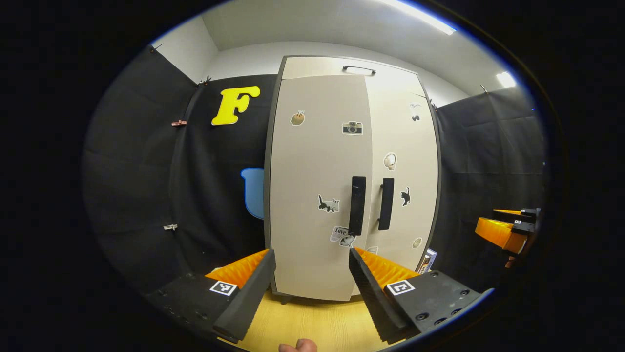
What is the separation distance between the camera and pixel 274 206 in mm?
387

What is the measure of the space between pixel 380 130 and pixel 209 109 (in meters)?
1.03

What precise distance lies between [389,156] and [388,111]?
150 millimetres

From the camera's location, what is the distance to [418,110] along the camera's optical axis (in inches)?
14.42

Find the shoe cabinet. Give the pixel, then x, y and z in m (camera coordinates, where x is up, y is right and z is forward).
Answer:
[351,68], at (0.418, 0.134, 0.399)

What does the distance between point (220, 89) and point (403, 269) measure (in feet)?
4.23

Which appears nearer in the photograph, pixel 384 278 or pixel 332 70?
pixel 384 278

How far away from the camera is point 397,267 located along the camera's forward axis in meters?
0.09

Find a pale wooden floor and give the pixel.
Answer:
(312, 327)

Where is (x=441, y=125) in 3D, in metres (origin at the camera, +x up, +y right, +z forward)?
(0.312, 0.689, 0.579)

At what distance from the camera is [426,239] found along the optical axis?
14.18 inches

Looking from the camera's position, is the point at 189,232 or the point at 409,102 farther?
the point at 189,232

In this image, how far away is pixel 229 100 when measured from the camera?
807 mm

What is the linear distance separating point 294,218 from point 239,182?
0.57 meters

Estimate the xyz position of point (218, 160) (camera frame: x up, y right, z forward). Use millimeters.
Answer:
(110, -542, 787)

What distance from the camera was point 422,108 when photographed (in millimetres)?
364

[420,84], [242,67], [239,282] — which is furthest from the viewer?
[242,67]

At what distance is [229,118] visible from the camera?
80.5 cm

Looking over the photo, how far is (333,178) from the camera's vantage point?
36.4cm
